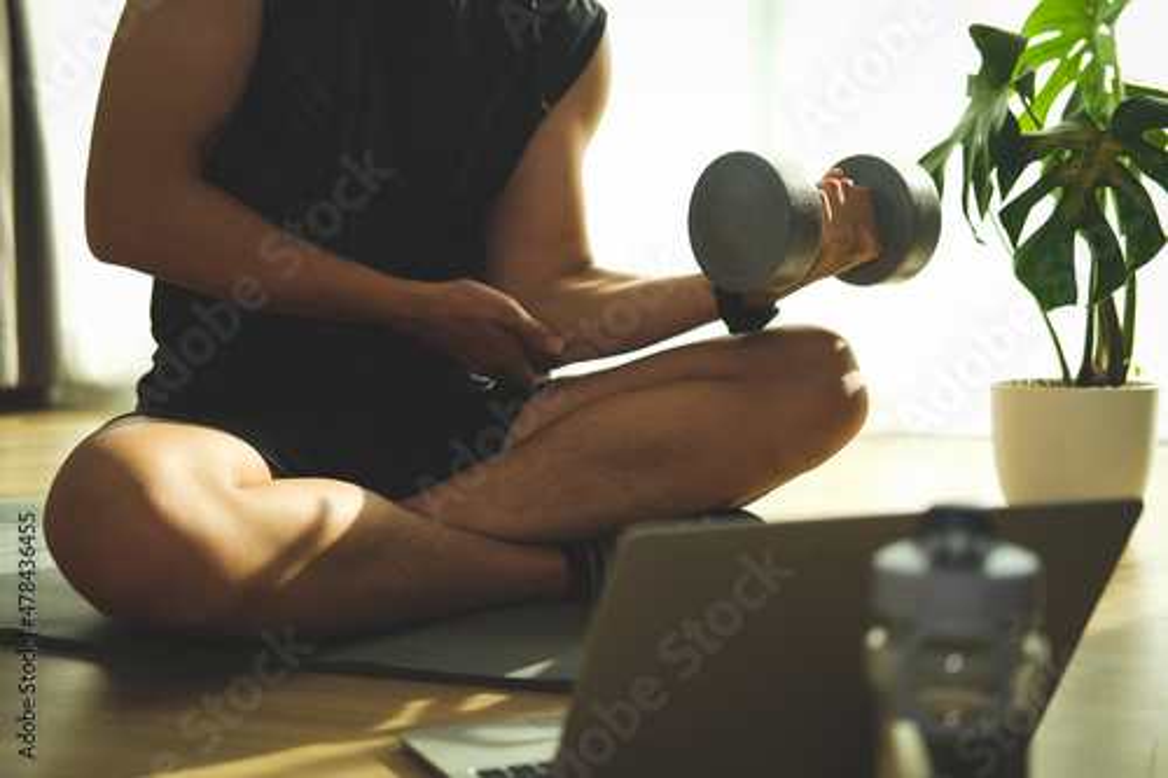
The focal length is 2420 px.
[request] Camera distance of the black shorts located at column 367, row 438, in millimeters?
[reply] Somewhere near 2142 millimeters.
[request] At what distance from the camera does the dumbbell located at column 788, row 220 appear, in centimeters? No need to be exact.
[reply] Around 194 centimeters.
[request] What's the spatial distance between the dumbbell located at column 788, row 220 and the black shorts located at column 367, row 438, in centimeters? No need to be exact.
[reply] 44 centimeters
